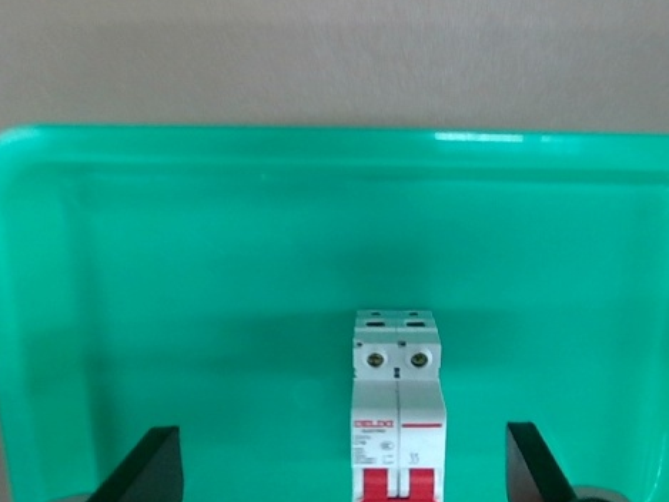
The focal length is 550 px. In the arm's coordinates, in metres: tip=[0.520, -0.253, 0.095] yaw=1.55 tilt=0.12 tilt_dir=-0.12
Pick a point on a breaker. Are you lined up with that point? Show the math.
Breaker: at (400, 411)
Spot straight below the gripper: (354, 341)
Gap right in the image ≈ 0.018 m
Gap up in the image ≈ -0.017 m
Image right, in the arm's axes = (cos(yaw), sin(yaw)) = (cos(1.55), sin(1.55)) = (0.021, 1.000)
Image up, in the arm's axes = (-sin(yaw), cos(yaw)) = (-1.000, 0.021)
Move = gap right × image right + gap up × image up = 0.018 × (0.021, 1.000) + (-0.017) × (-1.000, 0.021) = (0.017, 0.018) m
New position = tip + move = (0.520, -0.253) + (0.017, 0.018) = (0.537, -0.235) m
Length of the move = √(0.017² + 0.018²) = 0.025 m
Lined up (within 0.02 m)? 0.025 ≥ 0.02, so no
